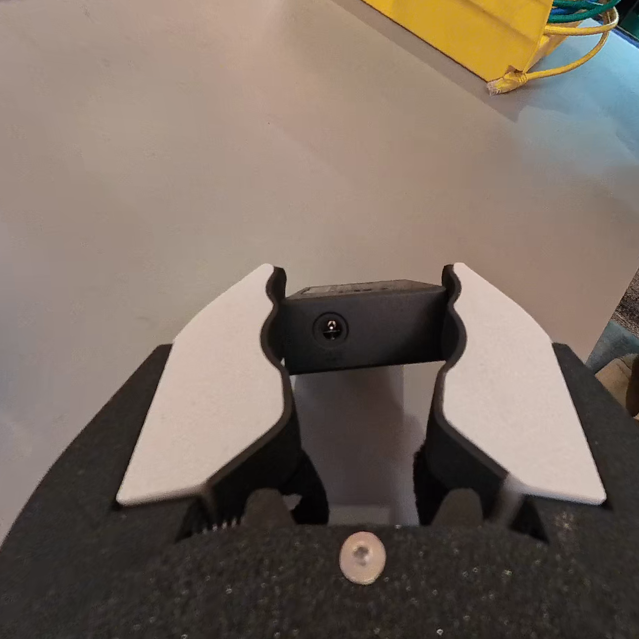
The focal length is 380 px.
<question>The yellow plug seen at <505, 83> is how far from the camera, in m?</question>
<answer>It's 0.320 meters away.</answer>
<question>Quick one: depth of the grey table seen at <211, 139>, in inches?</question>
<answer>The depth is 10.2 inches.</answer>
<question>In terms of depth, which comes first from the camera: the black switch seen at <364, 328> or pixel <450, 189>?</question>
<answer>The black switch seen at <364, 328>, I think.</answer>
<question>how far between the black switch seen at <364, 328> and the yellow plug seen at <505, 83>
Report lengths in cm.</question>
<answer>34.5 centimeters</answer>
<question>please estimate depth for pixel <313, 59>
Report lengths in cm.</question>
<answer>Somewhere near 31.4 centimeters.</answer>
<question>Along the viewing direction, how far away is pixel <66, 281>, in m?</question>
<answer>About 0.203 meters from the camera.</answer>
